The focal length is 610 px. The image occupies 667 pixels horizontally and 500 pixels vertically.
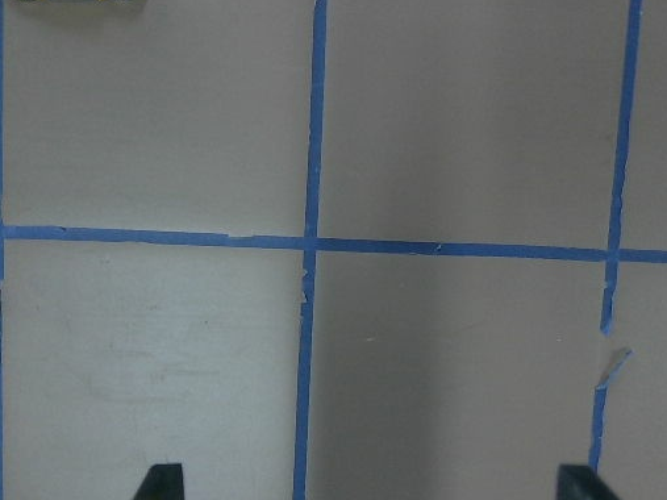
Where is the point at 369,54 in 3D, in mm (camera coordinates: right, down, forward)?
(27, -151, 472)

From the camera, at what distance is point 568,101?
48.4cm

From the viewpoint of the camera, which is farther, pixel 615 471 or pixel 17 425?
pixel 615 471

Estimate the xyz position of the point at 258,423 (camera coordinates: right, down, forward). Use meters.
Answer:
(-0.061, 0.140, 0.490)

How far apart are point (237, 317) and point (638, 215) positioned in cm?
33.2

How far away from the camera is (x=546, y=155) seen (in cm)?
48.6

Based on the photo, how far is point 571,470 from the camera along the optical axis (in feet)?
0.460

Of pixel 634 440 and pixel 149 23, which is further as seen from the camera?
pixel 634 440

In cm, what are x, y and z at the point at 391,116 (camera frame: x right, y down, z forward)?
(4.5, -10.4, 47.7)

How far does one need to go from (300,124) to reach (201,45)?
9.6 cm

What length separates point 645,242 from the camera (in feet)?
1.627

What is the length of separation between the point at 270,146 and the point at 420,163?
11.8cm

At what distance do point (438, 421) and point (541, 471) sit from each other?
0.097 meters

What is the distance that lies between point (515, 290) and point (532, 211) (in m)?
0.065

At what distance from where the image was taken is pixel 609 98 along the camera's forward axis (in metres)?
0.485

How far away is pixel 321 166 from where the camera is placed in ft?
1.565

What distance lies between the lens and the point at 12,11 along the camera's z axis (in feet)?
1.498

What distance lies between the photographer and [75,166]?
0.466 meters

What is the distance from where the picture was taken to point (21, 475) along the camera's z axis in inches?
19.00

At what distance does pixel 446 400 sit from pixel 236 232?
0.716ft
